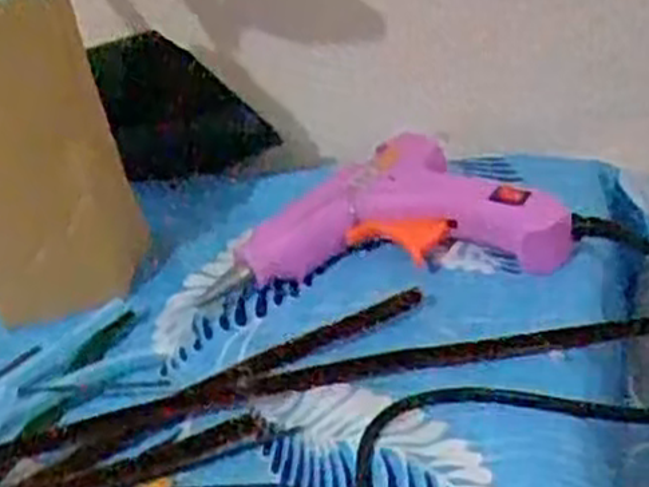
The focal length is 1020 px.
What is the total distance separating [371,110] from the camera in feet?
1.71

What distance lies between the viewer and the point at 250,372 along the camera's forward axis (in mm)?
358

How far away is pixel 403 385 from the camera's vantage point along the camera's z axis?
0.35 m

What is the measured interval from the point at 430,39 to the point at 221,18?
0.342 feet

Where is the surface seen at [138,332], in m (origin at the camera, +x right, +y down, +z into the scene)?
(-0.073, 0.035, 0.409)

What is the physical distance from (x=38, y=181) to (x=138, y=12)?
14.5 centimetres

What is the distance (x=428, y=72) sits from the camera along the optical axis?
504 mm

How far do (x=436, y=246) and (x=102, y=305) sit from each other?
13.7cm

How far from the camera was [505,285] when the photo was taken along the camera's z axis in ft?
1.27

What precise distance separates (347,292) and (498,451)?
108mm

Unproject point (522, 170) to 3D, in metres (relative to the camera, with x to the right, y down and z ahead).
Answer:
(0.090, -0.033, 0.460)

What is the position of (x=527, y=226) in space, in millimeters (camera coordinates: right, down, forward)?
(77, -6, 384)

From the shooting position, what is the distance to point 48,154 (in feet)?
1.32

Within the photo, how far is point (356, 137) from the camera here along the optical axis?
53.0 centimetres

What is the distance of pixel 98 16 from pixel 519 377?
310 millimetres

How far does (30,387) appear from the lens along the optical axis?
1.239 ft

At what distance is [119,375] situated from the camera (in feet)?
1.25
